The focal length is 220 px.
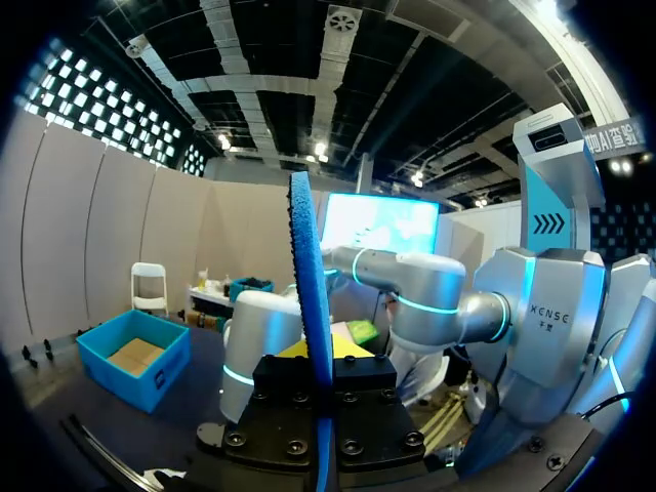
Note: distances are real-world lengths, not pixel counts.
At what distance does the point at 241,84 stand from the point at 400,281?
21.615 ft

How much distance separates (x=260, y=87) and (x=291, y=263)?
5289 mm

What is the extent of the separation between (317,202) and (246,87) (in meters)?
5.025

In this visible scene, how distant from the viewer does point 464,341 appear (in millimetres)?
359

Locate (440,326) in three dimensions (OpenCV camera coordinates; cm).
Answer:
(20.0, 13.3, 32.7)

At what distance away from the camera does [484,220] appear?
2670 mm

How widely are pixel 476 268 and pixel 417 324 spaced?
2.809 meters

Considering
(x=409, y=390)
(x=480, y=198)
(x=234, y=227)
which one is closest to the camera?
(x=409, y=390)

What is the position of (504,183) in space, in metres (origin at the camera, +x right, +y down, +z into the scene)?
(7.376, -2.775, 6.392)

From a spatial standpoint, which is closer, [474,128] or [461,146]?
[474,128]

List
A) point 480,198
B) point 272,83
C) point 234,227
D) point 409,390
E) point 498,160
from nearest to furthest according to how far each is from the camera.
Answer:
1. point 409,390
2. point 234,227
3. point 272,83
4. point 498,160
5. point 480,198

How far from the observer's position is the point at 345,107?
207.60 inches

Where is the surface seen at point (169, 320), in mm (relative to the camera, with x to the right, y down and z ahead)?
(-849, 375, 905)

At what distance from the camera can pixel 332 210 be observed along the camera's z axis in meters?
2.078

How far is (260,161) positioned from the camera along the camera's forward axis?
324.61 inches

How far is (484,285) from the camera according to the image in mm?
464

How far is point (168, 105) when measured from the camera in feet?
15.837

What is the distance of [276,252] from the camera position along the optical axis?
2.388m

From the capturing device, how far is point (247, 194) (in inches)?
95.25

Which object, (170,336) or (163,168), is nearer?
(170,336)

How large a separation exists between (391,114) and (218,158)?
7.177 meters

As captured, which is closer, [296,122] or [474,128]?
[474,128]

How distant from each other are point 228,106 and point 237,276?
638.7 cm
